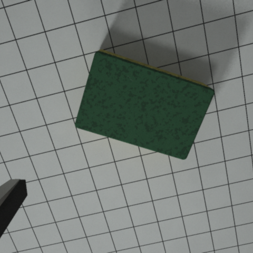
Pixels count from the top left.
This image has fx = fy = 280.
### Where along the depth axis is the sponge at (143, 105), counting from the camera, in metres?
Approximately 0.201 metres.

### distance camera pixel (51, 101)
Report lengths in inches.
Approximately 9.0 inches.

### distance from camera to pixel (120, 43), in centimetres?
Approximately 21.5 centimetres.

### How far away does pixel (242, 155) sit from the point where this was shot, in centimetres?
Approximately 24.6 centimetres.

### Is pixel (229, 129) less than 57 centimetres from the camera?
Yes.

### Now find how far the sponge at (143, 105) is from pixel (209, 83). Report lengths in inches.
Approximately 2.5 inches.

